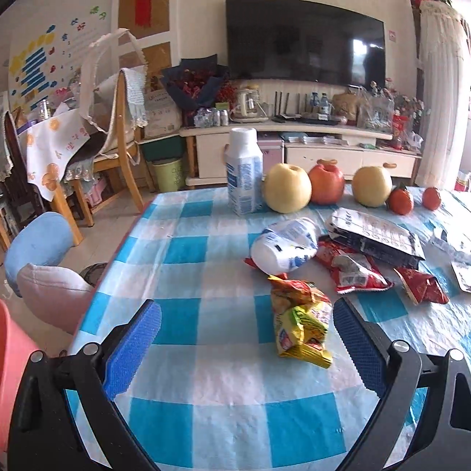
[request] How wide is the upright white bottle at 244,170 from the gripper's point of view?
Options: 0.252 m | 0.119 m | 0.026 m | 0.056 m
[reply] 0.056 m
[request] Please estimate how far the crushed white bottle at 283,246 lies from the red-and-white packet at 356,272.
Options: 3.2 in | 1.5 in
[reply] 3.2 in
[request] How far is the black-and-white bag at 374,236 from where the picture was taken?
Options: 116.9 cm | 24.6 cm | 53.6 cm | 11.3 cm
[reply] 24.6 cm
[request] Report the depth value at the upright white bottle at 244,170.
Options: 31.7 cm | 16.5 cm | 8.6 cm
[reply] 31.7 cm
